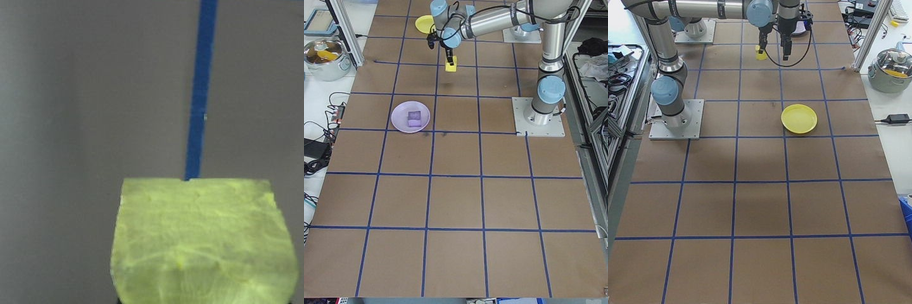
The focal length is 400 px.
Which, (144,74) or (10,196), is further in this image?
(10,196)

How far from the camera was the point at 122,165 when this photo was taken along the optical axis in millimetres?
259

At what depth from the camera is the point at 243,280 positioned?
0.402 feet

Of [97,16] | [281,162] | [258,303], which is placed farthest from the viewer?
[281,162]

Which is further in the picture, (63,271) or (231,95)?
(63,271)

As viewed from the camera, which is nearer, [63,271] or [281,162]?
[281,162]

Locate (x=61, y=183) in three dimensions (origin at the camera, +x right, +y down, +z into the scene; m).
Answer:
(-0.059, 0.021, 0.263)

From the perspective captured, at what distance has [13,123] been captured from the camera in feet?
0.82

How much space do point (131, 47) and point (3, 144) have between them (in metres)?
0.10

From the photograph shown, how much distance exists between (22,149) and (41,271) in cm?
9.2

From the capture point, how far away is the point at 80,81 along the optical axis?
241mm

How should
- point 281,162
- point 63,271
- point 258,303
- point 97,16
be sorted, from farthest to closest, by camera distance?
point 63,271 > point 281,162 > point 97,16 > point 258,303

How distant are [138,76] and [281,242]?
0.471ft

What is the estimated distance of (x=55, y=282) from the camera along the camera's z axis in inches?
11.33

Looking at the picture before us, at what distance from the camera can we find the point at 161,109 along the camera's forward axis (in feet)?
0.81

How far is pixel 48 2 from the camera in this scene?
0.23m

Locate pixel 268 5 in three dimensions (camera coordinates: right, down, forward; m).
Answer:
(0.067, -0.085, 0.229)

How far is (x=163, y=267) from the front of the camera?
0.12m

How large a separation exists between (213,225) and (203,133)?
0.12 meters

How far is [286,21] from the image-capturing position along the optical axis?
0.23m

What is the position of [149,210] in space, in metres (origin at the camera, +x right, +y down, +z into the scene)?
(-0.001, 0.022, 0.150)

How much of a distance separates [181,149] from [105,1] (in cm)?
9.9
